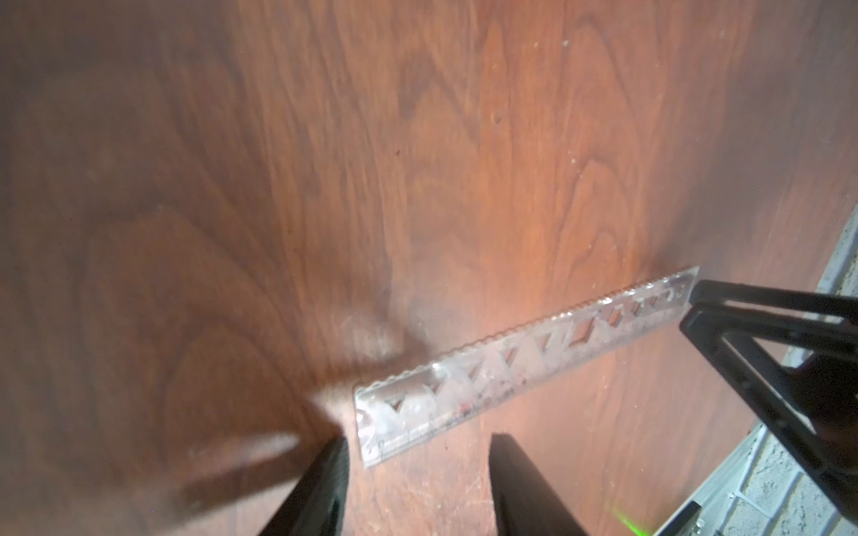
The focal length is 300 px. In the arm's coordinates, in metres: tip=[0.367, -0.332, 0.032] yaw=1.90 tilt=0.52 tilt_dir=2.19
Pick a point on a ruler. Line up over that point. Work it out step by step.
Ruler: at (412, 406)
Going straight down, the gripper lands at: (404, 410)
Error right in the picture ≈ 0.003 m
Error up in the picture ≈ 0.000 m
Picture right, in the arm's axes = (cos(yaw), sin(yaw)) = (cos(1.90), sin(1.90)) = (-0.323, 0.946)
Picture up, in the arm's axes = (-sin(yaw), cos(yaw)) = (-0.946, -0.323)
Move = error right × picture right + error up × picture up = 0.003 × (-0.323, 0.946) + 0.000 × (-0.946, -0.323) = (-0.001, 0.003) m
Target = tip + move = (0.367, -0.332) + (-0.001, 0.003) = (0.366, -0.329) m
Distance to move = √((-0.001)² + 0.003²) = 0.003 m
Lined up already (within 0.02 m)? 0.003 < 0.02, so yes
